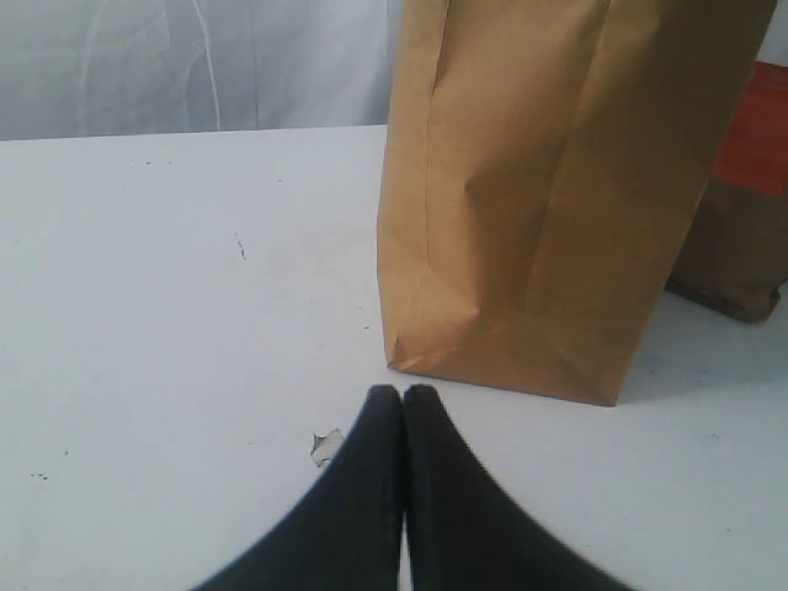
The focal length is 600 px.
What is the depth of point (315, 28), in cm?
75.9
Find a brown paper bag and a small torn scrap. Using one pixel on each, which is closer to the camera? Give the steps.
Brown paper bag: at (557, 126), depth ≈ 27.1 cm
Small torn scrap: at (326, 446), depth ≈ 33.0 cm
Depths: 27.1 < 33.0
Answer: brown paper bag
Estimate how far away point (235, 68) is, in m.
0.753
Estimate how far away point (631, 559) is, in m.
0.290
